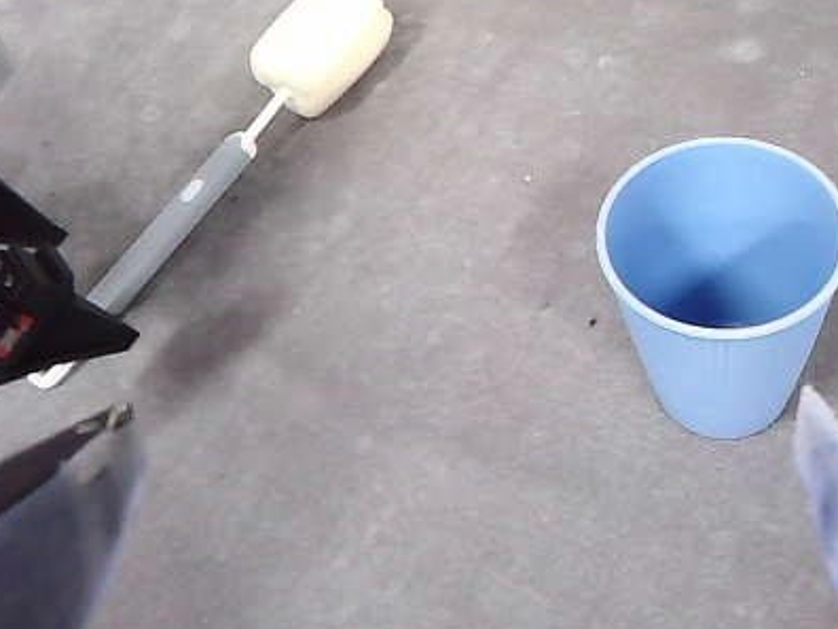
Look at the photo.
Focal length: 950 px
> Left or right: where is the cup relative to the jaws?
right
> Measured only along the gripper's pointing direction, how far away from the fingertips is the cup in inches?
8.9
